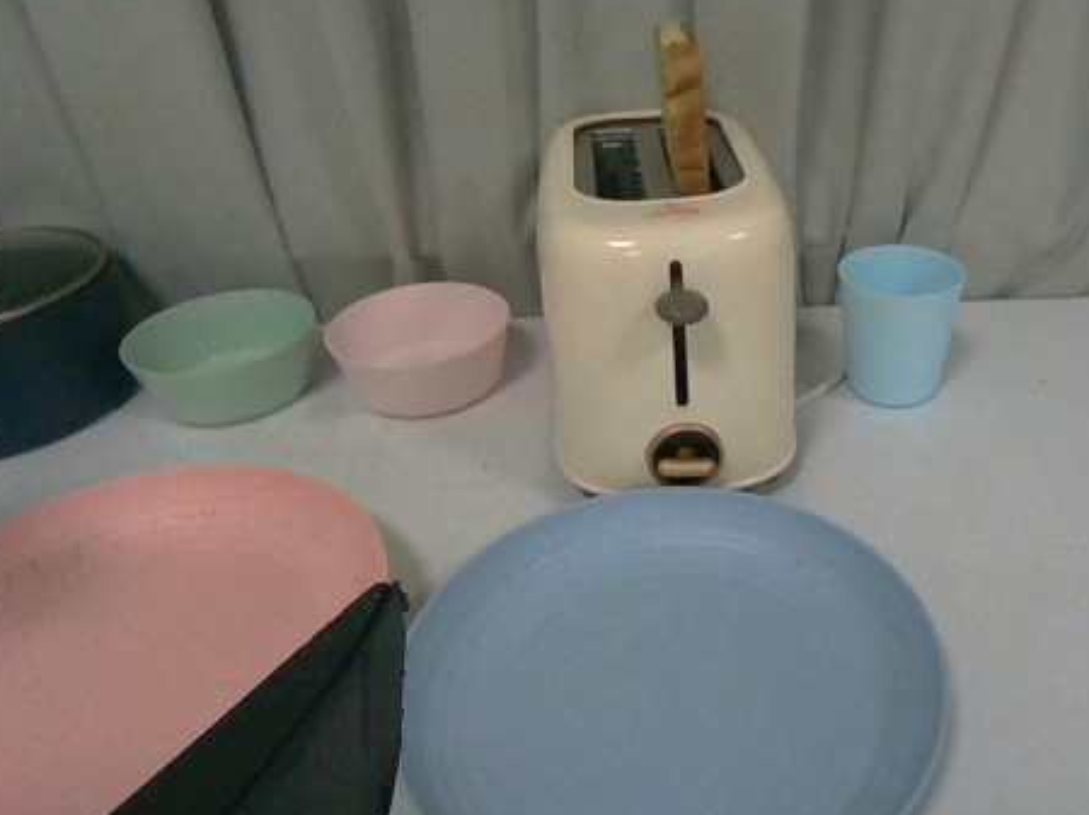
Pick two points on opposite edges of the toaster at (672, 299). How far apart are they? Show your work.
True size ≈ 12.6 cm
Opposite edges: (542, 304), (793, 295)
Size in pixels = √((793 − 542)² + (304 − 295)²) = 251 px
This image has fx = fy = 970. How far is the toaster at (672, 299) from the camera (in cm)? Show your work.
Depth = focal length × true size ÷ size in pixels = 970 × 12.6 ÷ 251 = 48.7 cm
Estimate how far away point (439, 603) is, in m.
0.427
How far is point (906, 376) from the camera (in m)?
0.592
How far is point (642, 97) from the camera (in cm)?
60.7
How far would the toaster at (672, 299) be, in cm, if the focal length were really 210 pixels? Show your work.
Depth = focal length × true size ÷ size in pixels = 210 × 12.6 ÷ 251 = 10.5 cm
